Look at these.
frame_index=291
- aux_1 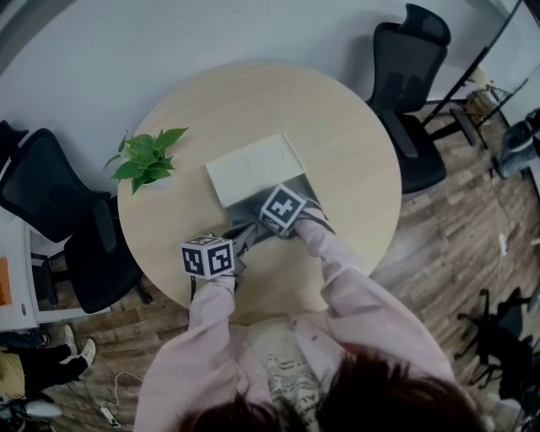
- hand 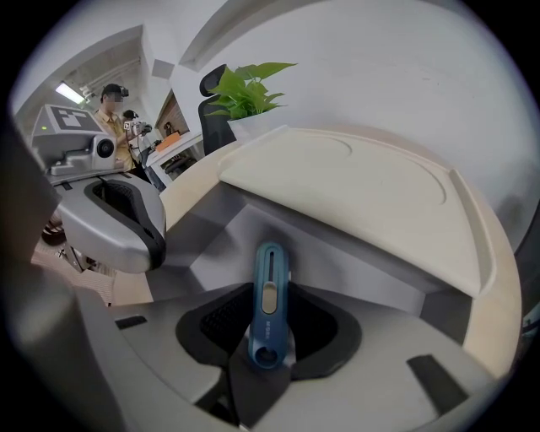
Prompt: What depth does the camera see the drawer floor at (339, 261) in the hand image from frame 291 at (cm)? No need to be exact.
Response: 11 centimeters.

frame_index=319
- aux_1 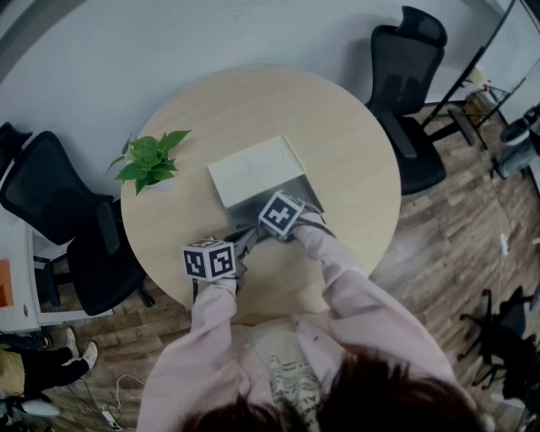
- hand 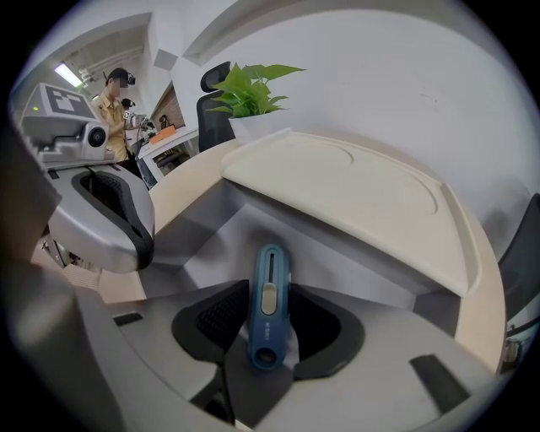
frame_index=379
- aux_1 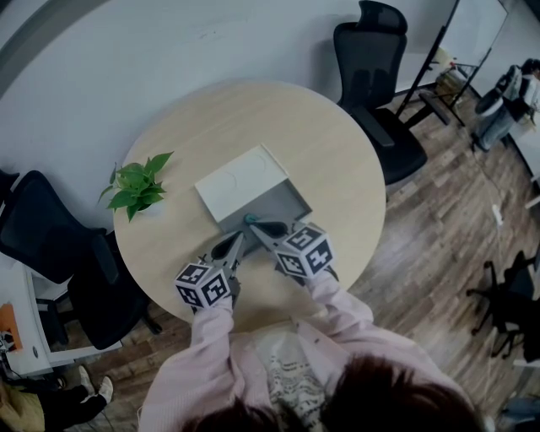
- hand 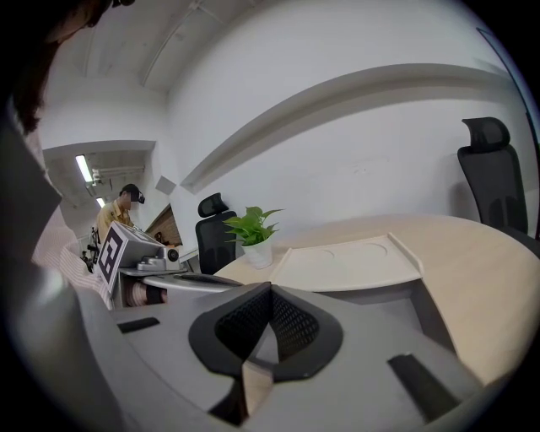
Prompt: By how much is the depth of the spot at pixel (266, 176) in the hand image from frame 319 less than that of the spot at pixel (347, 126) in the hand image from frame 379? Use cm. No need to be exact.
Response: 44 centimeters.

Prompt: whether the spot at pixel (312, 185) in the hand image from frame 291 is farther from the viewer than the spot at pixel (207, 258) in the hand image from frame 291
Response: No.

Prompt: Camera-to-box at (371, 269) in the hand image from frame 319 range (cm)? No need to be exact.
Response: 12 centimeters.

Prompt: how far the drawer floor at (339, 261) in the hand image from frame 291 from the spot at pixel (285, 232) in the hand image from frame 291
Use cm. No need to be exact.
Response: 6 centimeters.

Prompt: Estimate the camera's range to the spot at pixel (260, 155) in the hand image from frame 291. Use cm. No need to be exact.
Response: 14 centimeters.

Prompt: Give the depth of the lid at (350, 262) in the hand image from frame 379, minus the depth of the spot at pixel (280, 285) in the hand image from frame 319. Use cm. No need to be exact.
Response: 10 centimeters.

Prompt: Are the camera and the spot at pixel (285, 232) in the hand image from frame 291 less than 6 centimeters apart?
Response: No.

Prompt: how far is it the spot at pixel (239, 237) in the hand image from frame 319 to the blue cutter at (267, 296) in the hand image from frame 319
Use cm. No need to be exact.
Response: 9 centimeters.

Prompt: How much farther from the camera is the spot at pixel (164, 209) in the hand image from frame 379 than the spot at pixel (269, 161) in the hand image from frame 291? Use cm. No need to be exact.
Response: 158 centimeters.

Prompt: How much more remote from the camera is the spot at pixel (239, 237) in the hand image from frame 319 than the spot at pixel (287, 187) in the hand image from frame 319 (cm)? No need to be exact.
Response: 5 centimeters.

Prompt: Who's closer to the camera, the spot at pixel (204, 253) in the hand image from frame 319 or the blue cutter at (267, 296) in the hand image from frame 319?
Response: The blue cutter at (267, 296) in the hand image from frame 319.

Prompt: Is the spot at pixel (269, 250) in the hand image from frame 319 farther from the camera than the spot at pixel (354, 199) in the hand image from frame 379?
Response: No.

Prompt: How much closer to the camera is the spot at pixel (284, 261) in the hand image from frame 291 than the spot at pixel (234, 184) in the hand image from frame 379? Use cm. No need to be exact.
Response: 93 centimeters.

